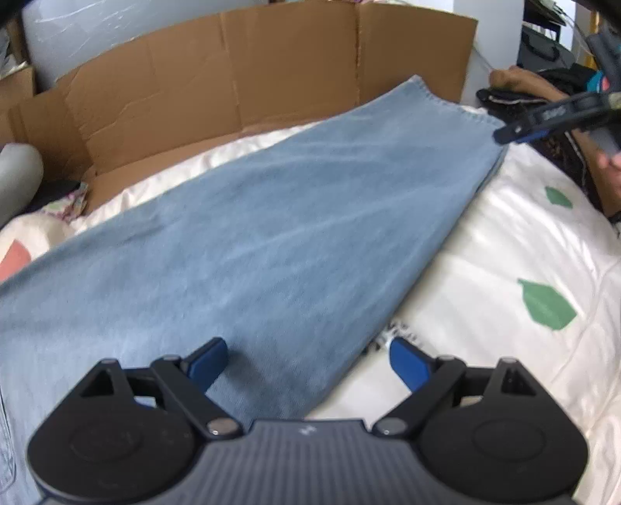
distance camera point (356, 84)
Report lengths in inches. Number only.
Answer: 15.9
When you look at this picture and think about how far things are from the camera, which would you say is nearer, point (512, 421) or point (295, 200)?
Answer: point (512, 421)
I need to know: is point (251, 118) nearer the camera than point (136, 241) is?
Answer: No.
